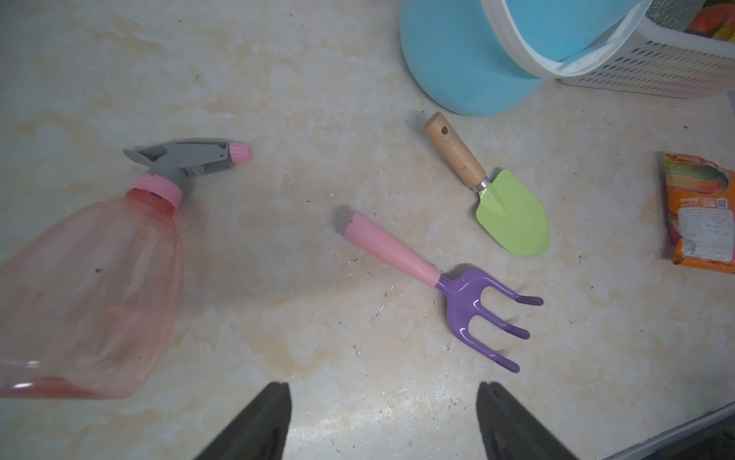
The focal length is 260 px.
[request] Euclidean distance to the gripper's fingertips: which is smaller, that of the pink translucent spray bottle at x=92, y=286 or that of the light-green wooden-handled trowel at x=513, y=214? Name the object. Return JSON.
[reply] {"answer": "pink translucent spray bottle"}
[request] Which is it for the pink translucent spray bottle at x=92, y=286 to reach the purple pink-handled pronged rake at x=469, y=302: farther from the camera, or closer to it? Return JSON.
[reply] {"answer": "farther"}
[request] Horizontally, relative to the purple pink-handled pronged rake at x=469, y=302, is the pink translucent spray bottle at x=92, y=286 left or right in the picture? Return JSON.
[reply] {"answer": "left"}
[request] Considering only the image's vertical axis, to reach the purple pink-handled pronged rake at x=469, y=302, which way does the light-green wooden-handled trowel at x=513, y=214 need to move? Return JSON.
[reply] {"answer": "down"}
